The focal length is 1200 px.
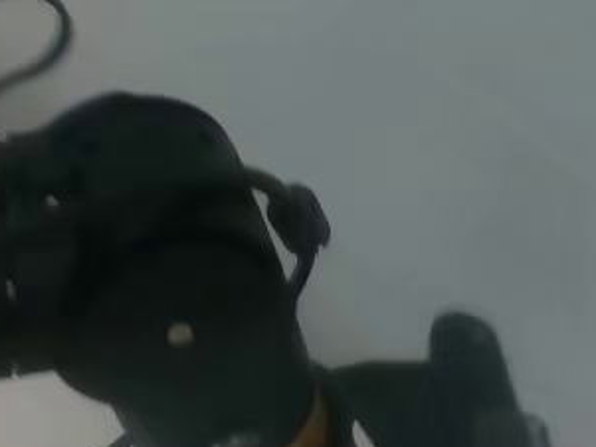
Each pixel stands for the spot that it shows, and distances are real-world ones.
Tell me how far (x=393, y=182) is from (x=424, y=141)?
0.05 metres

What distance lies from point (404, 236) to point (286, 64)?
139 mm

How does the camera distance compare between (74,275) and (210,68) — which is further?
(210,68)

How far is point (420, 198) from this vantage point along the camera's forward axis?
0.77 m

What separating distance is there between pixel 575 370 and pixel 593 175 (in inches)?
6.11

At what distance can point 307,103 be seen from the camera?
2.599 feet

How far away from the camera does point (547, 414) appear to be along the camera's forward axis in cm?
80.3

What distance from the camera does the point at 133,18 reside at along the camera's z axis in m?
0.85

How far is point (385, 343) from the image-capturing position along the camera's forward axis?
2.855ft

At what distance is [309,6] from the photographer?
0.74 m

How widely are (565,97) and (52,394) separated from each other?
35.5cm

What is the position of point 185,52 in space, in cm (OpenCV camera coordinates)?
(-7.8, -11.9, 84.2)

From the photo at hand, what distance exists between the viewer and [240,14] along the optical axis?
0.78 m

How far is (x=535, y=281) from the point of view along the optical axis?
29.41 inches

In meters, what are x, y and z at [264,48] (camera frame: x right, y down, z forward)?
(-0.022, -0.115, 0.790)

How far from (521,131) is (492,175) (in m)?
0.04

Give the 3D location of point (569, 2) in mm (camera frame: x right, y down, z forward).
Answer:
(142, -116, 618)

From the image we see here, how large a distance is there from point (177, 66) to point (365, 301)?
21.4 cm

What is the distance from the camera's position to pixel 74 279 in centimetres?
34.7

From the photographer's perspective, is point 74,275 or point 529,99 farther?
point 529,99
